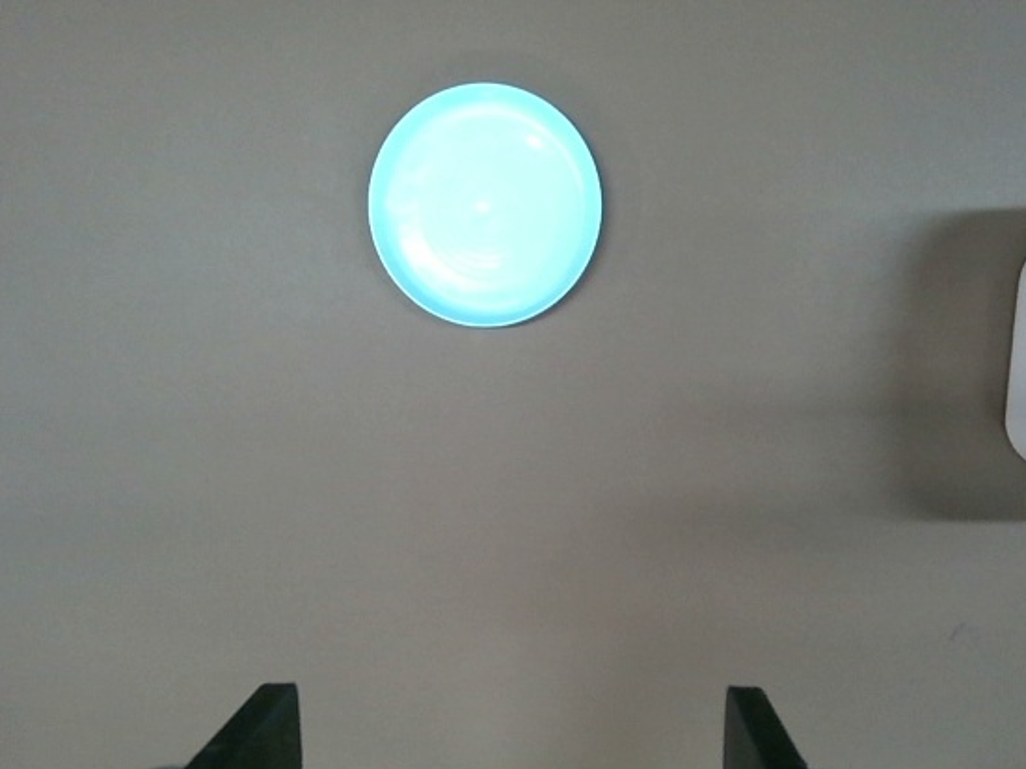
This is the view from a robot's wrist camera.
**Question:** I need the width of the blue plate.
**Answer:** about 7.3 in

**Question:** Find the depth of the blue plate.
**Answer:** about 22.8 in

